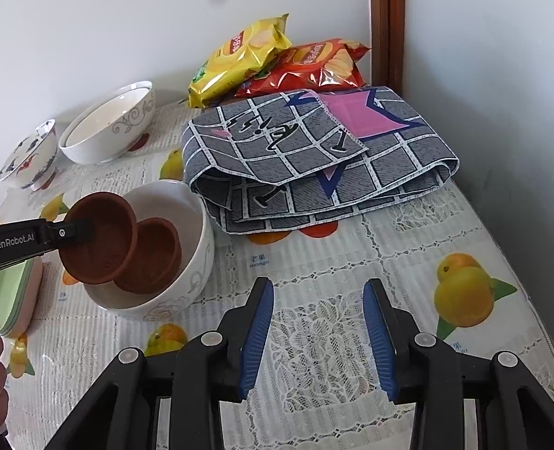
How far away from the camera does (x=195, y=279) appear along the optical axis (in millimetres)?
186

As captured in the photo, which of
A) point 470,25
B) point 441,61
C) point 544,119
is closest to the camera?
point 544,119

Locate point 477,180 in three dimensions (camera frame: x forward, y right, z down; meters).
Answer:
(0.353, 0.307, -0.067)

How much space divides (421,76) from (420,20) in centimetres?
10.8

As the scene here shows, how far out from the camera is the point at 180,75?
18.86 inches

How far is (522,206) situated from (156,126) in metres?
0.58

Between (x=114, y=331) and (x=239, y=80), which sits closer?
(x=114, y=331)

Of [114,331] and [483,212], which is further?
[483,212]

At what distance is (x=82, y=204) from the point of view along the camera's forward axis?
0.609 feet

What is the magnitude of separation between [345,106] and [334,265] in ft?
0.59

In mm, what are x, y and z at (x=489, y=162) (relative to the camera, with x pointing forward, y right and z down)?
(314, 301, -89)

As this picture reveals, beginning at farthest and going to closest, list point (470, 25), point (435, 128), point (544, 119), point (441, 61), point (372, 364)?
point (435, 128), point (441, 61), point (470, 25), point (544, 119), point (372, 364)

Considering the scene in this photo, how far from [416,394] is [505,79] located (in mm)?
372

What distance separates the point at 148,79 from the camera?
469 mm

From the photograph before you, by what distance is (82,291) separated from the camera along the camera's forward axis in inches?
9.90

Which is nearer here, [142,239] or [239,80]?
[142,239]

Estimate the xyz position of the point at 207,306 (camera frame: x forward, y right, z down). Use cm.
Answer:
(22.0, -5.8, 6.6)

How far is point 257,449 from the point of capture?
145mm

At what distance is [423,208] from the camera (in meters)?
0.24

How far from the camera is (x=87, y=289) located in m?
0.18

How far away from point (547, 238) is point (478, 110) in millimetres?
204

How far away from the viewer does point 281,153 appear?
0.27 meters

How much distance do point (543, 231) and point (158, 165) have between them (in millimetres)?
508
